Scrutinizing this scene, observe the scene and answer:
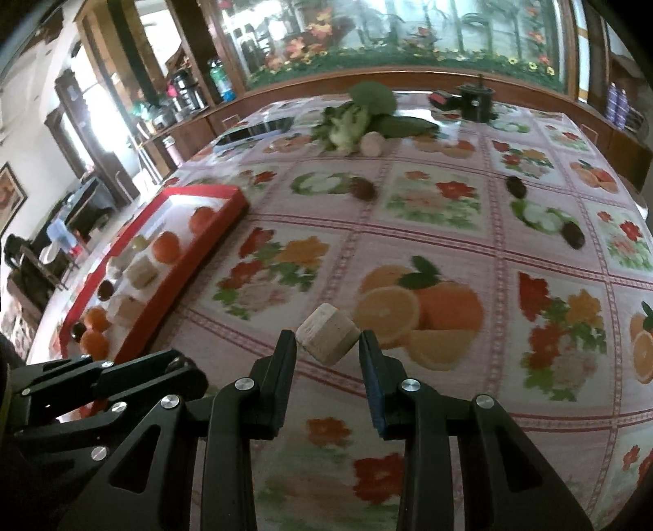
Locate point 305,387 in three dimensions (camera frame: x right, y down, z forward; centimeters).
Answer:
(-1.2, 7.0, 14.2)

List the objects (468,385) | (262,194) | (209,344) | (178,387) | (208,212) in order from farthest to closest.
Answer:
(262,194), (208,212), (209,344), (468,385), (178,387)

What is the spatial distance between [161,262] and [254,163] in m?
0.210

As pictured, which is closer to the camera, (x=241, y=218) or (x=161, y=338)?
(x=161, y=338)

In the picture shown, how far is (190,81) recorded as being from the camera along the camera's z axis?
119.8 cm

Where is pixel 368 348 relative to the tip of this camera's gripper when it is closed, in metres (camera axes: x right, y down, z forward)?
(0.017, -0.005, -0.028)

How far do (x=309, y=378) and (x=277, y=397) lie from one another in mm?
74

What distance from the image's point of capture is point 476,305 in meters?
0.145

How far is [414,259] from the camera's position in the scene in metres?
0.179

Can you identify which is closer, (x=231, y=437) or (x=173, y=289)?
(x=231, y=437)

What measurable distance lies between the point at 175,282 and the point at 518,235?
30.5cm

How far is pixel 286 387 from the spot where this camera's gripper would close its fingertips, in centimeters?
4.8

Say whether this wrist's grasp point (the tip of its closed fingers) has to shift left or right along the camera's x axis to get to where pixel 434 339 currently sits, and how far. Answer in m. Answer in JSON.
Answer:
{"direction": "right", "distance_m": 0.066}

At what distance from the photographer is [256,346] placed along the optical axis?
16.5 centimetres

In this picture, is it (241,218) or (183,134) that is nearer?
(241,218)

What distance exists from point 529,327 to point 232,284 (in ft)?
0.766

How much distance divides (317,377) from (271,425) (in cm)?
8.3

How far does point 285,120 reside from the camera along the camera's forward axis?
43.6cm

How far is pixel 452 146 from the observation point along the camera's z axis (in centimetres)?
26.6

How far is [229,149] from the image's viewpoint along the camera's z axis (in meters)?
0.433

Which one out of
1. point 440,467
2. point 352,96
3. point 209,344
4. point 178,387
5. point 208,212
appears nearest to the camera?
point 440,467

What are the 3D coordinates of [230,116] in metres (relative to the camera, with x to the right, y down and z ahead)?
(-0.561, -0.931, 1.218)

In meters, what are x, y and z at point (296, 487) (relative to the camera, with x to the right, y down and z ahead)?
(-0.016, 0.122, 0.103)

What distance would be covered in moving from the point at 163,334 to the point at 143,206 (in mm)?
322

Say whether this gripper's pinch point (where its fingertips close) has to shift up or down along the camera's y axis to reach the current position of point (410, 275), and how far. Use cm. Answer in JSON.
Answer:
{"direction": "up", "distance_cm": 3.4}

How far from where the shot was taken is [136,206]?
250.5cm

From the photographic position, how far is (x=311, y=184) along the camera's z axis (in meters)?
0.270
